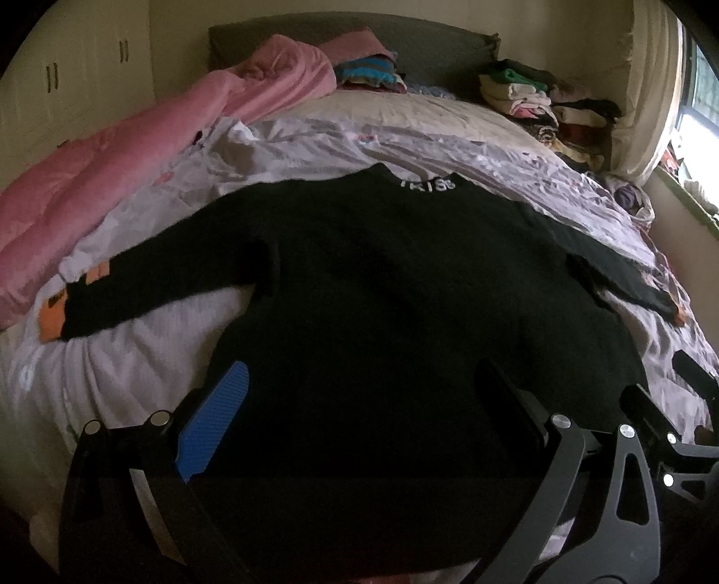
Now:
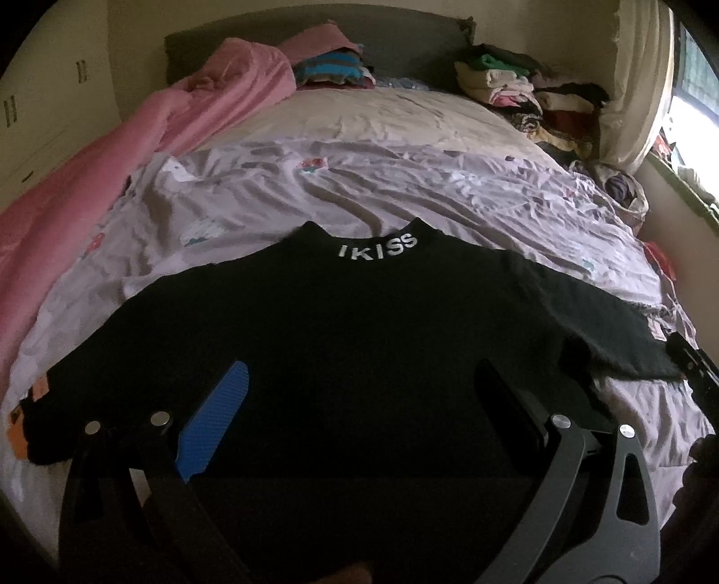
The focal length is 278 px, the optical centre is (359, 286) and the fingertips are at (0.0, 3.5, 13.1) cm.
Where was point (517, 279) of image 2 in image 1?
[528, 218]
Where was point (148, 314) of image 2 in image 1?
[235, 211]
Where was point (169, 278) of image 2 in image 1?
[263, 185]
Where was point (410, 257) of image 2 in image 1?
[450, 194]
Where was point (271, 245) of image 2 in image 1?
[349, 174]
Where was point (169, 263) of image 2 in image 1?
[263, 177]
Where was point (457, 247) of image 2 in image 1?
[483, 193]
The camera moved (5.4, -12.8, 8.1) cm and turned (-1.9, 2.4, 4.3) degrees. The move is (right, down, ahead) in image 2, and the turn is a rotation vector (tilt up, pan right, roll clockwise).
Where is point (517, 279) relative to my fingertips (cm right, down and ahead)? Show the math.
Same point in image 1: (528, 218)
Lens distortion: too large to triangulate
Estimated depth ≈ 28.3 cm
Right of the camera ≈ 18.2 cm
Down from the camera ≈ -0.8 cm
From the fingertips = (right, down, depth) − fingertips = (18.2, -0.8, 28.3) − (0.0, 3.5, 13.1) = (18.2, -4.3, 15.2) cm
Would the fingertips close on that exact spot? no
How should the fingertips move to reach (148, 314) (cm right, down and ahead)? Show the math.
Same point in image 1: (235, 211)
Lens distortion: too large to triangulate
Estimated depth ≈ 21.3 cm
Right of the camera ≈ -20.7 cm
Down from the camera ≈ 2.8 cm
From the fingertips = (right, down, depth) − fingertips = (-20.7, 2.8, 21.3) − (0.0, 3.5, 13.1) = (-20.7, -0.7, 8.2) cm
Would the fingertips close on that exact spot? no
